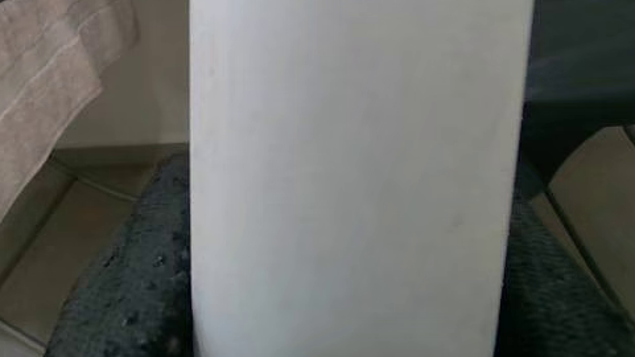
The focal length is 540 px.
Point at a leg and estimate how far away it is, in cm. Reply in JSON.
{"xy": [361, 120], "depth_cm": 5.4}
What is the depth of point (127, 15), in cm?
97.6
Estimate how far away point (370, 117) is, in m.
0.054
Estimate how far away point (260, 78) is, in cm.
5.5
